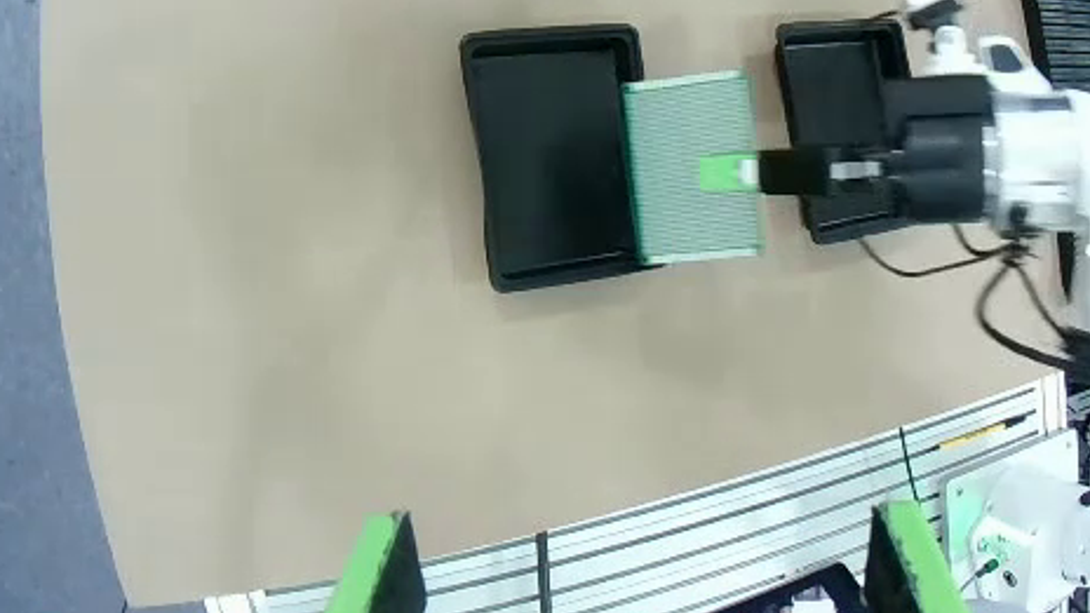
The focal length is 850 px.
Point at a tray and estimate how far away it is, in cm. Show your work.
Position in the image: (541, 88)
Edges: (547, 29), (578, 280)
Apparent span = sqrt((578 - 547)^2 + (280 - 29)^2) = 253 px
Physical span ≈ 19.0 cm
Depth = focal length * physical span / apparent span = 850 * 19.0 / 253 = 63.8 cm
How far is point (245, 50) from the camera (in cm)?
55.3
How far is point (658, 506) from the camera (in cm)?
82.2
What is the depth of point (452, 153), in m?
0.61
